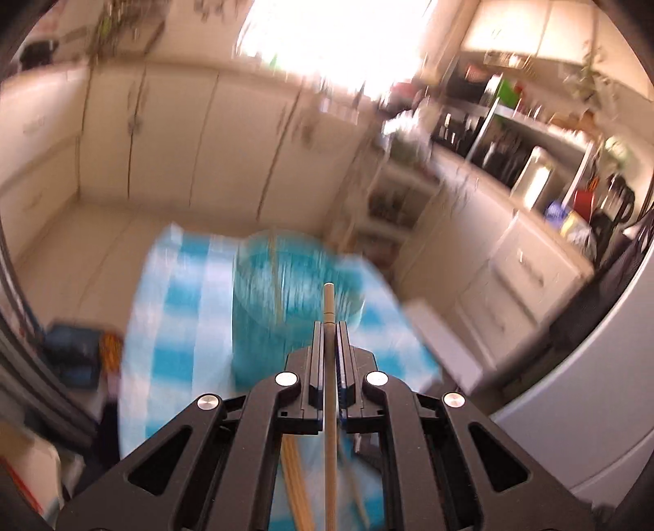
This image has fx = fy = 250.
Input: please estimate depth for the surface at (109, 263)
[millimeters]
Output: Roughly 761 millimeters.
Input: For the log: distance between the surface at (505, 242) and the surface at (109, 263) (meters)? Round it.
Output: It's about 1.56 meters.
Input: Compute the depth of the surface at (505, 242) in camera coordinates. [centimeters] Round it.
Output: Looks like 75 centimeters.
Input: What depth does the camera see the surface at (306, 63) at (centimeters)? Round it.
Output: Somewhere near 121 centimeters.
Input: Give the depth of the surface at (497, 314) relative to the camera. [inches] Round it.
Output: About 29 inches from the camera.
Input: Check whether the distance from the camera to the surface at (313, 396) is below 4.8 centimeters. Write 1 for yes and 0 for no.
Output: 0
